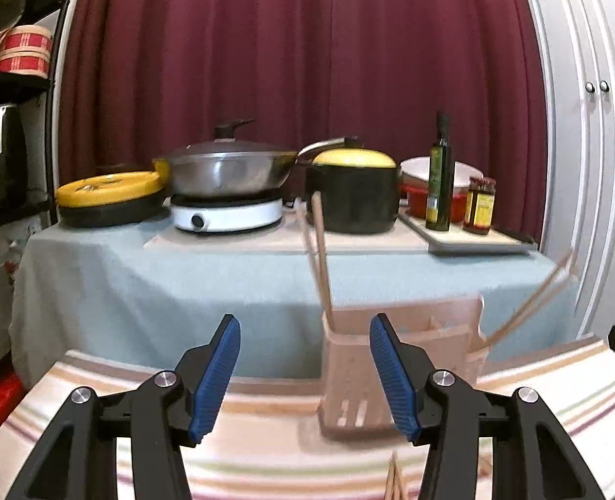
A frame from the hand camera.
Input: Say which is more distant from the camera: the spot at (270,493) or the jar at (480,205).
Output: jar at (480,205)
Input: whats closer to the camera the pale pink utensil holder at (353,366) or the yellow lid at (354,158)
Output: pale pink utensil holder
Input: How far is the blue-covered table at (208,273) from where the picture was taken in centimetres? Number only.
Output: 50.4
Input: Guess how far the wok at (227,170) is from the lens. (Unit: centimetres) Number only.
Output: 52.0
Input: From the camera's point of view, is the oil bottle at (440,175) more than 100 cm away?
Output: No
